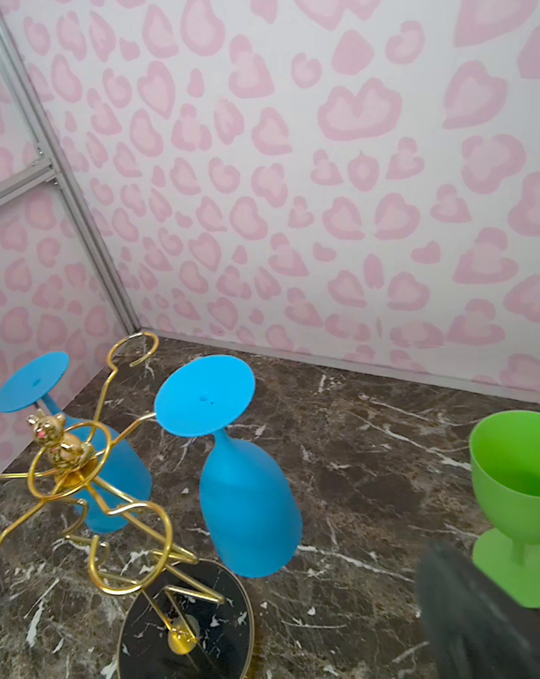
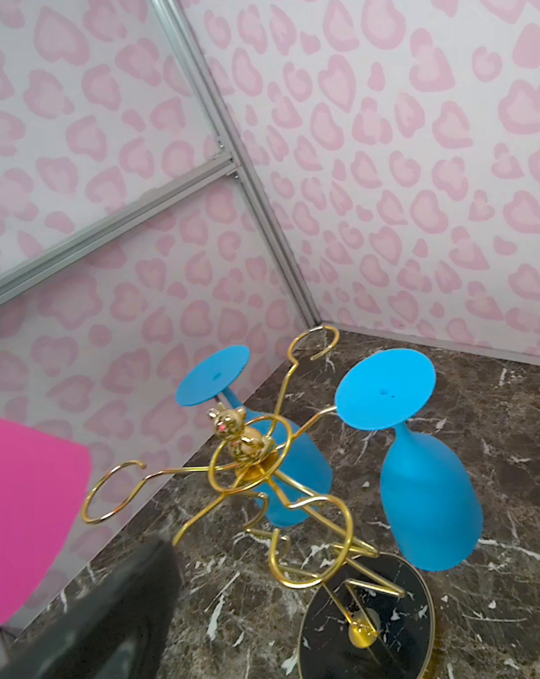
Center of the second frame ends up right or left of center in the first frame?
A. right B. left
B.
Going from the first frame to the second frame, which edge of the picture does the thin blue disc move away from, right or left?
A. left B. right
A.
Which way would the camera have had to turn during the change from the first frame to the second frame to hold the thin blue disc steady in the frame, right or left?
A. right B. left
A.
